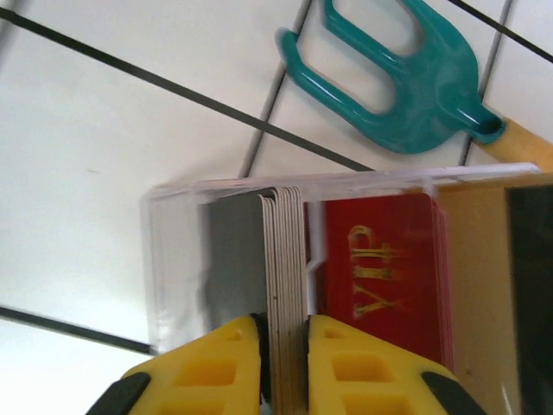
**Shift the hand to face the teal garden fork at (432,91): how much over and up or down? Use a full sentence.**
Depth aside, aligning with the teal garden fork at (432,91) needs a move of 2.8 inches to the right and 2.0 inches up.

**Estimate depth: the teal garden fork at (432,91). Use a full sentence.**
The teal garden fork at (432,91) has a depth from the camera of 6.2 inches.

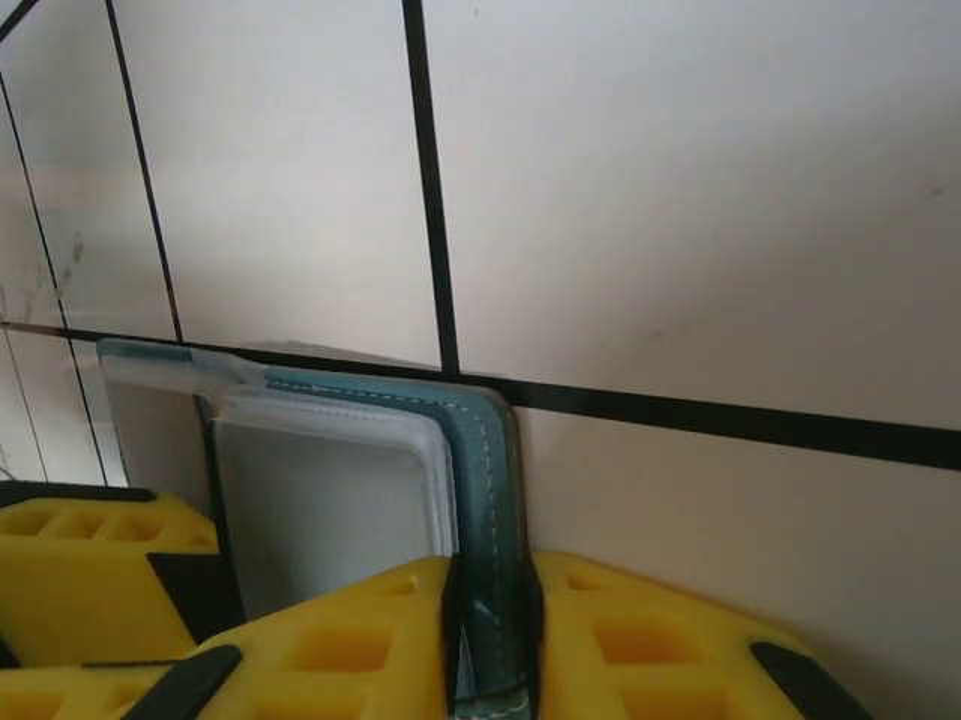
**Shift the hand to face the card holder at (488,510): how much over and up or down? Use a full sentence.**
Depth aside, aligning with the card holder at (488,510) needs a move of 0.0 inches to the left and 0.5 inches up.

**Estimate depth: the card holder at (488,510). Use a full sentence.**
The card holder at (488,510) has a depth from the camera of 3.5 inches.

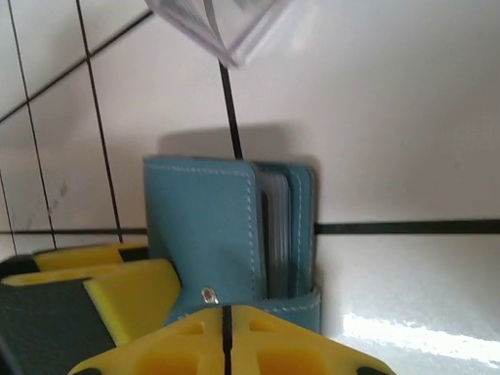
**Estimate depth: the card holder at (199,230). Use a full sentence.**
The card holder at (199,230) has a depth from the camera of 5.6 inches.

